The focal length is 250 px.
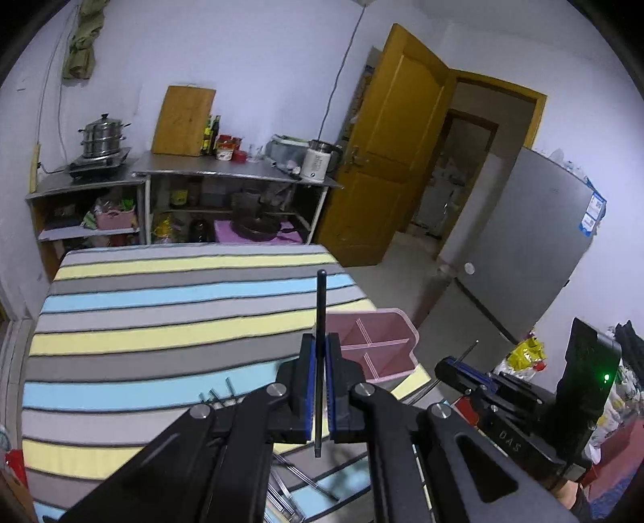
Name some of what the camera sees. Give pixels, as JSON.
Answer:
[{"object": "black chopstick", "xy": [320, 305]}]

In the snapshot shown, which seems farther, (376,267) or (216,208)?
(376,267)

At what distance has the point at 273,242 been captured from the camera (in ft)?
4.63

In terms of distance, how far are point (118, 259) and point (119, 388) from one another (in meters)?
0.33

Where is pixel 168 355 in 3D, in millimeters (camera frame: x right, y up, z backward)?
(-235, -125, -325)

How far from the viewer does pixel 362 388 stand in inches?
3.05

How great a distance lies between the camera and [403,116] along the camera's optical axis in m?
1.36

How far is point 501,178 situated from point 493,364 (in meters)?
2.18

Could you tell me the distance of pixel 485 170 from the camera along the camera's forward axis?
2.16 metres

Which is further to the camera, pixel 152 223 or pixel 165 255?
pixel 152 223

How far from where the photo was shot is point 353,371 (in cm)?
9.0

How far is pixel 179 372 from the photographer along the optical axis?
12.24 inches

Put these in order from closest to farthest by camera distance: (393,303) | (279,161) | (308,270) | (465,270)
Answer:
(308,270) → (465,270) → (279,161) → (393,303)

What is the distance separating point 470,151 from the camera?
262.6 centimetres

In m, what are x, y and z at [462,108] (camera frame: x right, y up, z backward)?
(1.795, 2.078, -2.170)

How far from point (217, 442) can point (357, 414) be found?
45 mm

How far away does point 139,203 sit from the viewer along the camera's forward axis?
2.988 feet

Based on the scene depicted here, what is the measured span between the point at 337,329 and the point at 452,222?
9.613 feet
